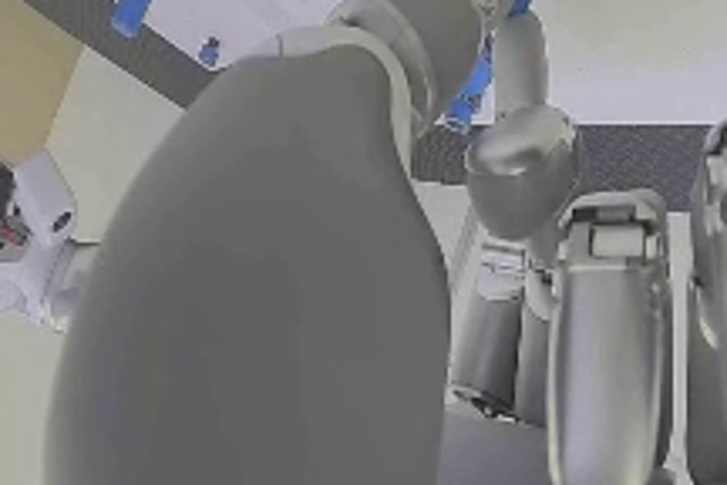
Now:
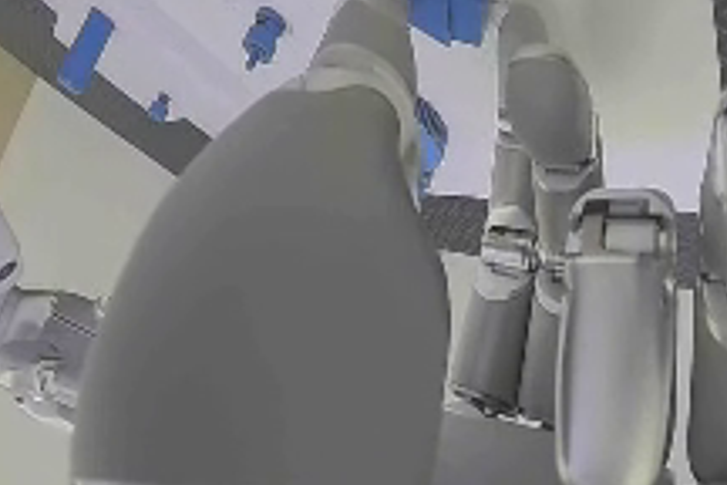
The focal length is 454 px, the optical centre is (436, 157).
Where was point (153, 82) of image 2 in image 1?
[202, 27]
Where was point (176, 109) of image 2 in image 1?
[226, 53]
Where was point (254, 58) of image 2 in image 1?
out of view
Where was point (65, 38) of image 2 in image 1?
out of view
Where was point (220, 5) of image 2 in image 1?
out of view
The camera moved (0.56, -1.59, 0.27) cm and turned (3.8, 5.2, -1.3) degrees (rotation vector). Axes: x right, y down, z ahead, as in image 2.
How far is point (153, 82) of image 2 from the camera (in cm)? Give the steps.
Match in image 1: (202, 27)
Lens distortion: too large to triangulate
Depth by eye: about 26.1 cm
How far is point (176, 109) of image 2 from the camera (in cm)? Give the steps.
Match in image 1: (226, 53)
Lens distortion: too large to triangulate
Depth by eye: about 29.0 cm
